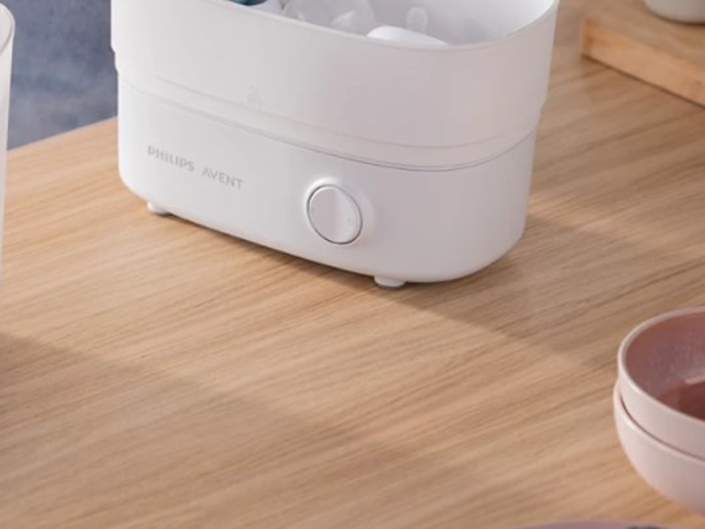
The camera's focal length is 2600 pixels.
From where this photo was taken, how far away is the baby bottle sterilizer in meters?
1.48 meters.
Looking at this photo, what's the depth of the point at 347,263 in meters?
1.53 meters.
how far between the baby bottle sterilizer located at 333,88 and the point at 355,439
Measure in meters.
0.20 meters.
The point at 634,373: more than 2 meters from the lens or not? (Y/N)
N.
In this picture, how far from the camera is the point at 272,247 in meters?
1.56 meters.
